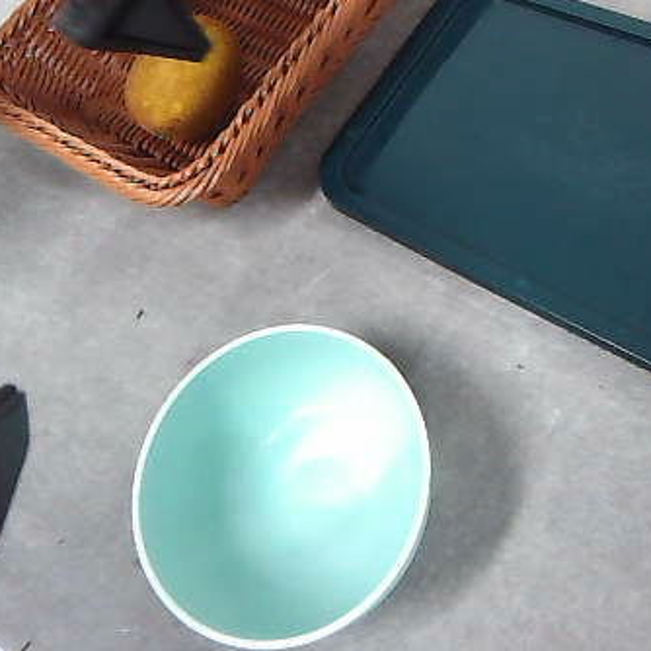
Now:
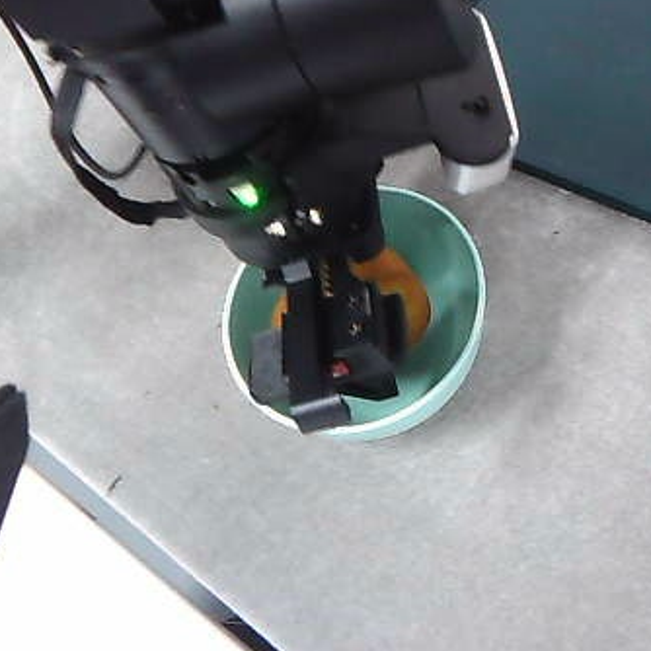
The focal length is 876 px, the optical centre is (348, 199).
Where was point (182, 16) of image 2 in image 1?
moved
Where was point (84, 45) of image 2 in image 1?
moved
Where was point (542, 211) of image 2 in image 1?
[505, 338]
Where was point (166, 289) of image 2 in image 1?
[87, 412]
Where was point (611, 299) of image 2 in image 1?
[579, 453]
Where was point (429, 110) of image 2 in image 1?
moved
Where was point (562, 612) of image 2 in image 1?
out of view
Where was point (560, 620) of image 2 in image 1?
out of view
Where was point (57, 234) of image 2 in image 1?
out of view
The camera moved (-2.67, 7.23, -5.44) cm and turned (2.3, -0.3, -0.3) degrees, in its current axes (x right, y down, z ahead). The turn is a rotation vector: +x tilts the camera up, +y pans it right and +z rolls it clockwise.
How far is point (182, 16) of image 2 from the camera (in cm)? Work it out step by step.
Same point in image 1: it moved, so can't triangulate
Estimated depth ≈ 21.9 cm
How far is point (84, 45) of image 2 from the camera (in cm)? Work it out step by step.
Same point in image 1: it moved, so can't triangulate
Estimated depth ≈ 22.1 cm
